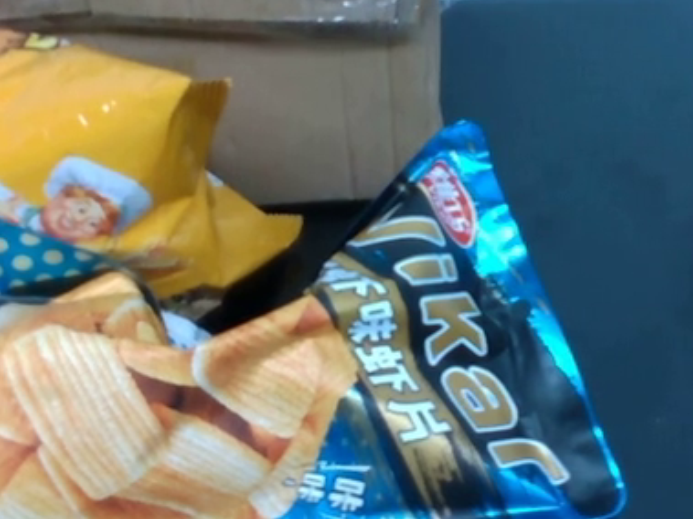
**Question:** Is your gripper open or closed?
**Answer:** Can't tell, it's not in view

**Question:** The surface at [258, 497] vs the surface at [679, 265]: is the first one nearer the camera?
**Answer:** Yes

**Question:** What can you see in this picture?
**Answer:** Shiny snack bags, including one with the word 'Vikar' on it, lie next to a cardboard box on a dark surface.

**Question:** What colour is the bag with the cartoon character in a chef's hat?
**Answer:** Mostly yellow

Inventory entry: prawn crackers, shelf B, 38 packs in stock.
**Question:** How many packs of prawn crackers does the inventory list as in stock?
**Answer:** The inventory lists 38 packs in stock.

